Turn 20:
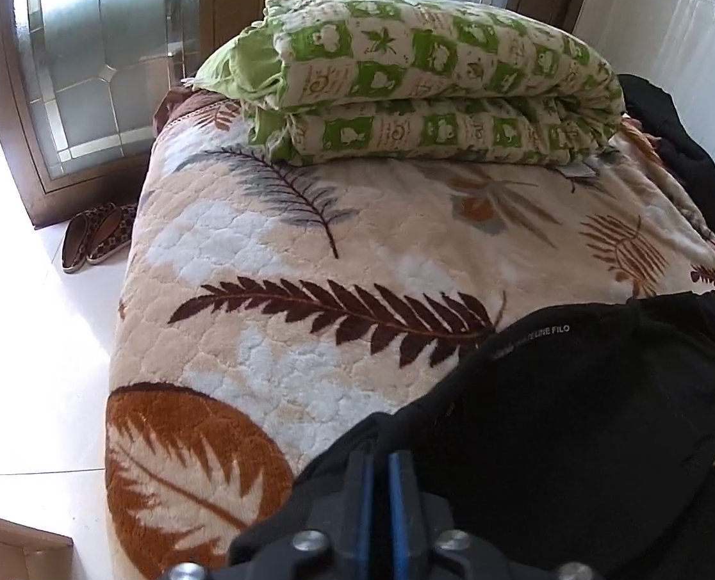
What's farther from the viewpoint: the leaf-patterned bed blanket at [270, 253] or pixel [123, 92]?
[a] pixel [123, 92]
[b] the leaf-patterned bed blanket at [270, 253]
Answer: a
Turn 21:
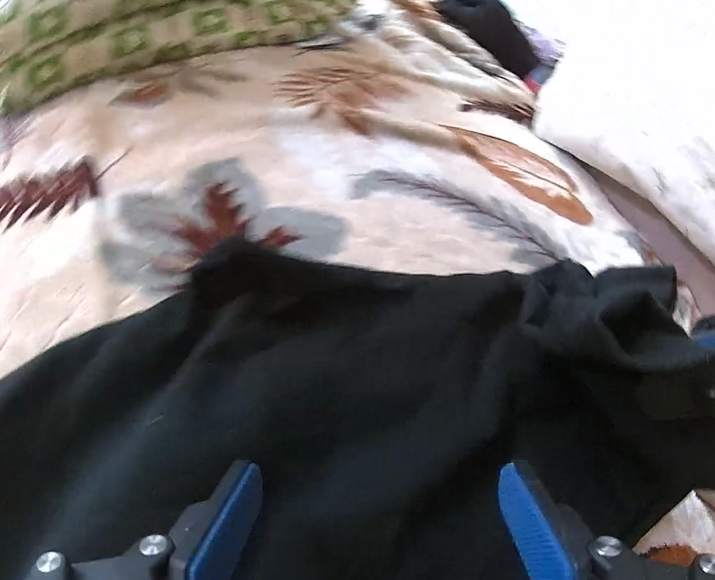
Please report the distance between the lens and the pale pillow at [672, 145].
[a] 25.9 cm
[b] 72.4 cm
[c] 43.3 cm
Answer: a
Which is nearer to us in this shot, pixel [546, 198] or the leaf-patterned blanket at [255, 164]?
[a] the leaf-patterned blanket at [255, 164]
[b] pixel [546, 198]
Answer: a
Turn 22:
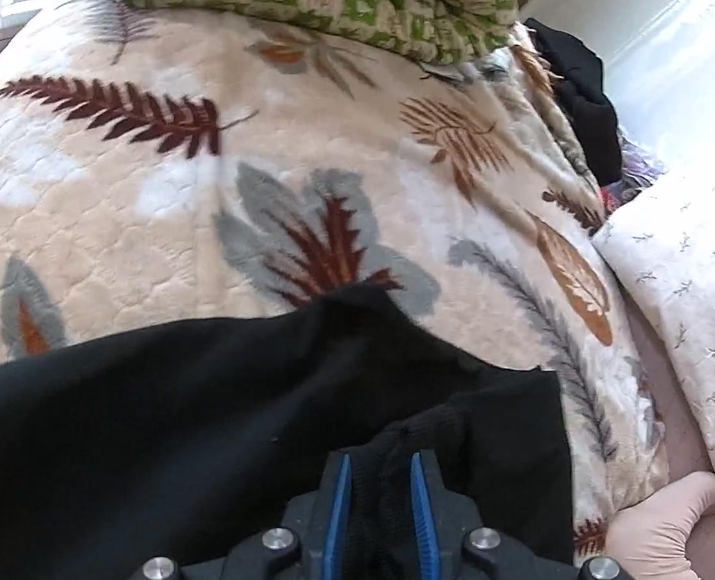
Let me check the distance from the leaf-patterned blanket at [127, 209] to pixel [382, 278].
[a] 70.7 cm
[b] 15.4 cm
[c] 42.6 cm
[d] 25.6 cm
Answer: b
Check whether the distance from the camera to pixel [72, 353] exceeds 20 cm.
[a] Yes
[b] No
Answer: b
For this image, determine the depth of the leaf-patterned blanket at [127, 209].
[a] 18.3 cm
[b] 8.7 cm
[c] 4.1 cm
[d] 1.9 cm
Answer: a
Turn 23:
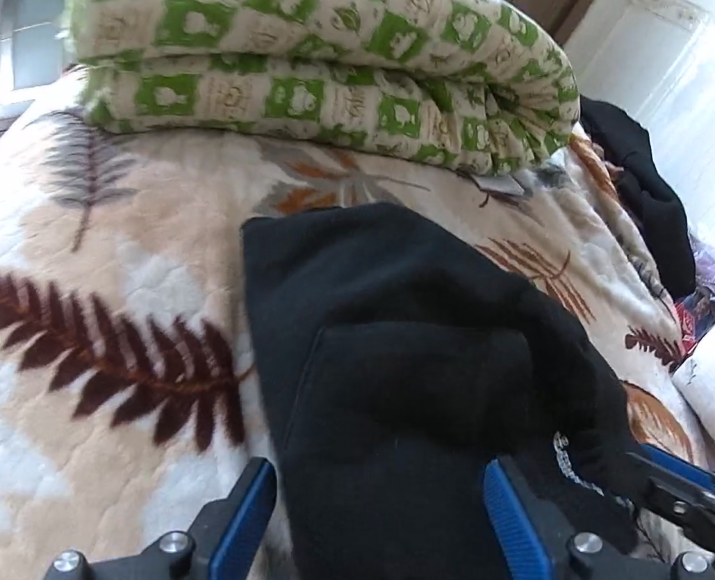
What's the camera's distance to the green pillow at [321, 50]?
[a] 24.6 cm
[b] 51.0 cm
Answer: a
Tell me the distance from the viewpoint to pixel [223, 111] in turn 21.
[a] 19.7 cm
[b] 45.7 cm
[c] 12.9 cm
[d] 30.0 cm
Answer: d
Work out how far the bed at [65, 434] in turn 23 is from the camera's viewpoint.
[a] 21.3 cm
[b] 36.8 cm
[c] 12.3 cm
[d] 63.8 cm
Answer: c
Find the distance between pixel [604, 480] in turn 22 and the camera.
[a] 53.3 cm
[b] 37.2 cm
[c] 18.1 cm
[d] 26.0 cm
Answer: d
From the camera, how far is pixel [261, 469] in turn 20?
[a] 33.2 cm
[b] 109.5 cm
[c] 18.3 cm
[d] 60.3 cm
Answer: c
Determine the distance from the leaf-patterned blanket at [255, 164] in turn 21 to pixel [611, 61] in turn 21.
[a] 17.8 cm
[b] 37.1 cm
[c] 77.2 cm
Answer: b
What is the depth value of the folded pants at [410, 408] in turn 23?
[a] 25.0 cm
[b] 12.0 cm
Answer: b
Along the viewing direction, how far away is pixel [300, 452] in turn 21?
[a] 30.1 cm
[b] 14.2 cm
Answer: b
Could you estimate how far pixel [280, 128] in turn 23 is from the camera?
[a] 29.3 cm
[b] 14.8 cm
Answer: a
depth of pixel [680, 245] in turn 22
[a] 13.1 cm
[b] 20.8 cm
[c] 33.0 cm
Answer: c
